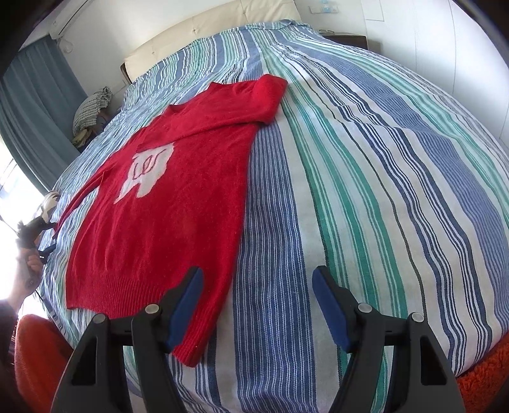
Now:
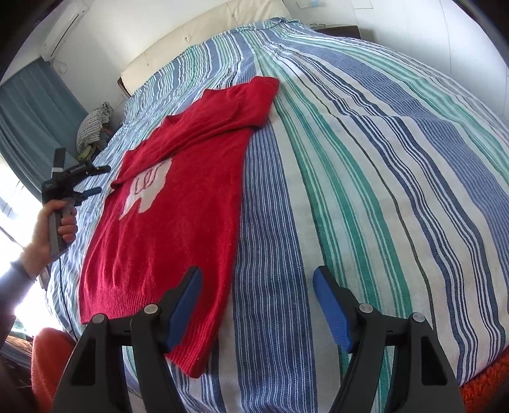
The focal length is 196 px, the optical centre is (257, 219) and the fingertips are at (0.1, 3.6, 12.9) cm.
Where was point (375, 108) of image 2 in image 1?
[378, 118]
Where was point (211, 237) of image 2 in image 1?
[214, 224]
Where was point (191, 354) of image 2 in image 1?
[188, 341]
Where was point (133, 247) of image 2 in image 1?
[129, 231]
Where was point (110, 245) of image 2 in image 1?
[103, 228]
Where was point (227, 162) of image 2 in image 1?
[232, 154]
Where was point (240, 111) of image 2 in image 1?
[247, 107]
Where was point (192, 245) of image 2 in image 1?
[194, 232]
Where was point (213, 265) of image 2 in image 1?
[215, 252]
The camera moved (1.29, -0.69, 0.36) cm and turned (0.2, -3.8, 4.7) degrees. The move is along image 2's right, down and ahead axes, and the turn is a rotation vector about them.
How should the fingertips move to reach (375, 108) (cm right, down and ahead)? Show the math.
Match in image 1: (378, 118)
Lens distortion: significant, but it mostly cancels in the depth
Corrected for the turn = (378, 118) rotated by (-0.2, 3.8, -4.7) degrees = (387, 104)
Parallax in x = 387 - 375 = 12 px
Pixels from centre = 387 - 257 = 130 px
Depth = (focal length * move right - pixels from centre * move ahead) / parallax = (196 * 1.29 - 130 * 0.36) / 12 = (252.84 - 46.8) / 12 = 206.04 / 12 = 17.2 cm
Right of the camera: about 13.8 cm
Down from the camera: about -12.9 cm
From the fingertips = (right, down, depth) - fingertips = (13.8, -12.9, 17.2) - (0.1, 3.6, 12.9) = (13.7, -16.5, 4.3) cm
Between the fingers? no
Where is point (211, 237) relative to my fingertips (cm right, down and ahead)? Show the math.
Match in image 1: (214, 224)
Lens distortion: small
Corrected for the turn = (214, 224) rotated by (-0.2, 3.8, -4.7) degrees = (228, 228)
Parallax in x = 228 - 211 = 17 px
Pixels from centre = 228 - 257 = -29 px
Depth = (focal length * move right - pixels from centre * move ahead) / parallax = (196 * 1.29 - (-29) * 0.36) / 17 = (252.84 - (-10.44)) / 17 = 263.28 / 17 = 15.5 cm
Right of the camera = (x - centre x) * depth / focal length = (211 - 257) * 15.5 / 196 = -3.6 cm
Down from the camera = (y - centre y) * depth / focal length = (237 - 219) * 15.5 / 196 = 1.4 cm
From the fingertips = (right, down, depth) - fingertips = (-3.6, 1.4, 15.5) - (0.1, 3.6, 12.9) = (-3.7, -2.2, 2.6) cm
Between the fingers? no
